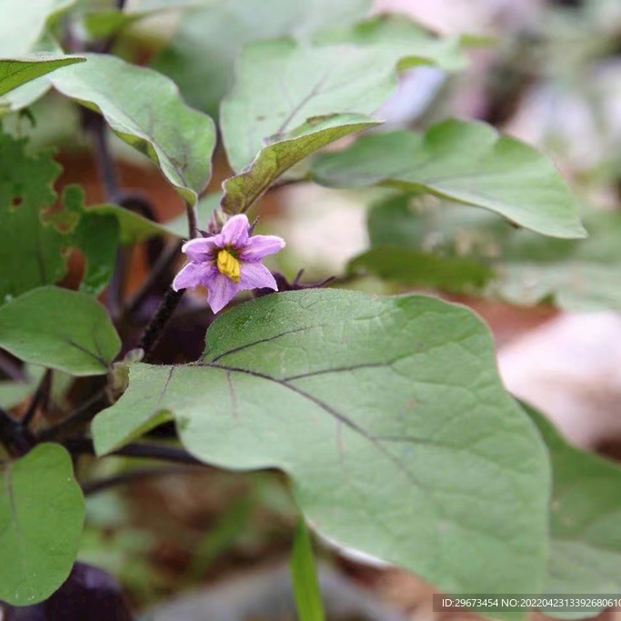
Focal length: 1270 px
> Longest visible extent of the purple flower at <228, 263>? Give it in centimeters.
4.0 centimeters
